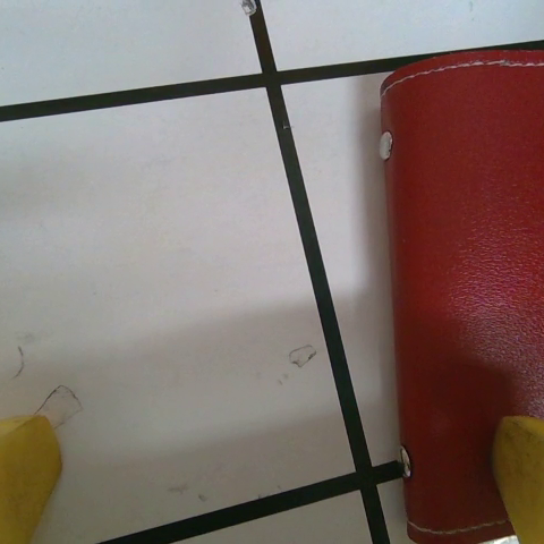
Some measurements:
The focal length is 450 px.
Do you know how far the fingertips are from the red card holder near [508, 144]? 8.1 cm
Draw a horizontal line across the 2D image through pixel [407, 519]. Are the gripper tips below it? no
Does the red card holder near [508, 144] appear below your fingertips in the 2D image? no
